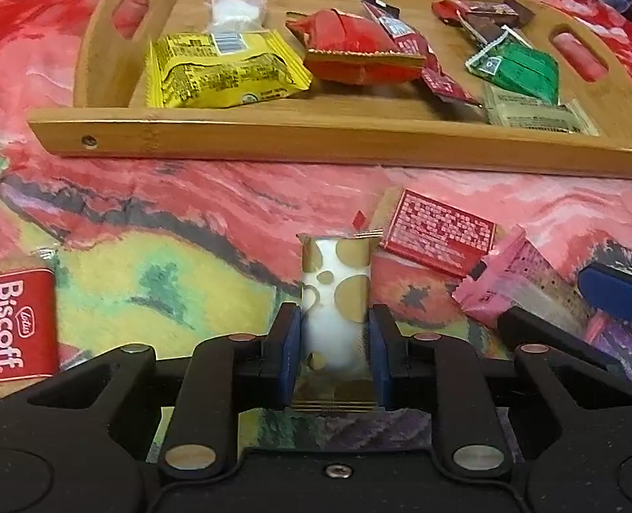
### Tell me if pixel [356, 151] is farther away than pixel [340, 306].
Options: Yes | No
Yes

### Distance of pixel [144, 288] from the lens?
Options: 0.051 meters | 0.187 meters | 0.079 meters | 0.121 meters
0.187 meters

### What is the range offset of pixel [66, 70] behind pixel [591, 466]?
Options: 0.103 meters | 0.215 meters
0.215 meters

